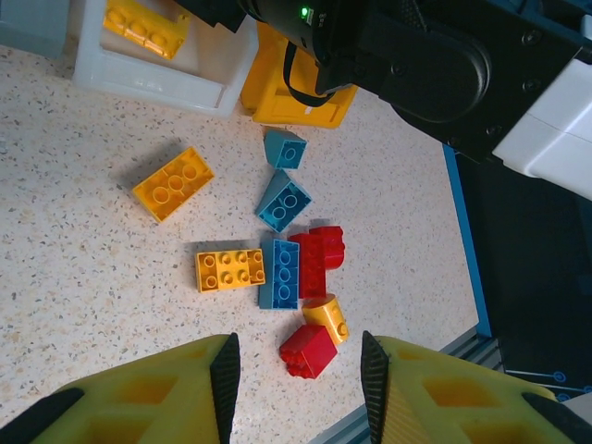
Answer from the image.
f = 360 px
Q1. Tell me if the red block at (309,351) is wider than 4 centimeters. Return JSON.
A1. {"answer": true}

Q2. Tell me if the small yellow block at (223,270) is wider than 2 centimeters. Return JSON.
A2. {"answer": true}

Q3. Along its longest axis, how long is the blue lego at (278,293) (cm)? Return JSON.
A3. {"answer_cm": 6.4}

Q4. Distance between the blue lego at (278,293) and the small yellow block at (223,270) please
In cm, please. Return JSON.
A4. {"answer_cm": 5.9}

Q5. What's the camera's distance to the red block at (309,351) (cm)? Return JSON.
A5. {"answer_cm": 32.6}

